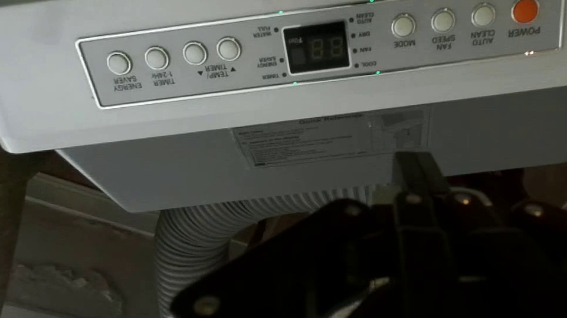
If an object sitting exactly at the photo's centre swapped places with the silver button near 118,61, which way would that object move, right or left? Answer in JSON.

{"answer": "left"}

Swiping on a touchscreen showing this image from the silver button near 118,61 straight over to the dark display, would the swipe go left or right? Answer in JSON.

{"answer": "right"}

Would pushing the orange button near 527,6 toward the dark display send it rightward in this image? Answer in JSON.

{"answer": "no"}

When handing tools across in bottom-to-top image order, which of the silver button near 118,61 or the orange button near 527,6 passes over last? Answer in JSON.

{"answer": "the orange button"}

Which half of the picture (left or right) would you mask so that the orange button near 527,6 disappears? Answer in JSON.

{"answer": "right"}

